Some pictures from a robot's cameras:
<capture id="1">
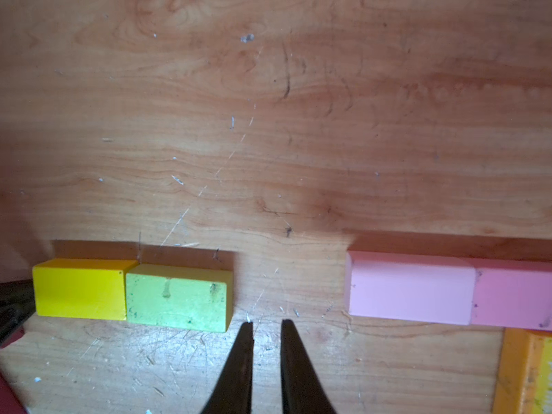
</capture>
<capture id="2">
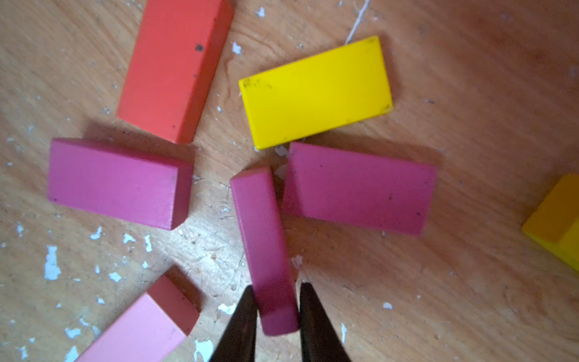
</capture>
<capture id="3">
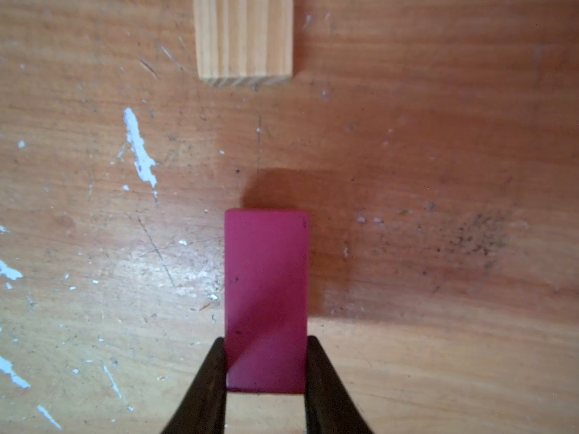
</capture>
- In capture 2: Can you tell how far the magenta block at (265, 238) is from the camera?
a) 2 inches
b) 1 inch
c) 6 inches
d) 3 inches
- d
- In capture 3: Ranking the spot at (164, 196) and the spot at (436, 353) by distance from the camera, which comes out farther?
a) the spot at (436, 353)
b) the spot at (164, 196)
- a
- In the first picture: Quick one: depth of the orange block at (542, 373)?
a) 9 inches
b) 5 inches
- b
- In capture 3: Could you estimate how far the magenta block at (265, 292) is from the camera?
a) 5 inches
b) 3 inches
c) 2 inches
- b
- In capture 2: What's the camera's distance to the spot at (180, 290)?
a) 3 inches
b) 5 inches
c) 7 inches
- b
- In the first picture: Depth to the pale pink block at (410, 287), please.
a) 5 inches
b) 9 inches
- a
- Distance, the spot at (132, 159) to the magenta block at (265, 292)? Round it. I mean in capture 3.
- 3 inches.
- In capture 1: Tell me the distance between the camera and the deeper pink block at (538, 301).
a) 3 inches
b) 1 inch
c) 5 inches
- c
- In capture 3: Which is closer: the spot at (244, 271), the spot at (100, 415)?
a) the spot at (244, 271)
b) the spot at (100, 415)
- a
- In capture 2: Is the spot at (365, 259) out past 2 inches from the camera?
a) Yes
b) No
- a
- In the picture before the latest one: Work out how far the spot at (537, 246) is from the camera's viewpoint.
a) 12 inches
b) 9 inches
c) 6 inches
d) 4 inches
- d
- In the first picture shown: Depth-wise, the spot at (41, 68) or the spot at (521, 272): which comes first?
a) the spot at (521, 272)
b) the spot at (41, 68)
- a
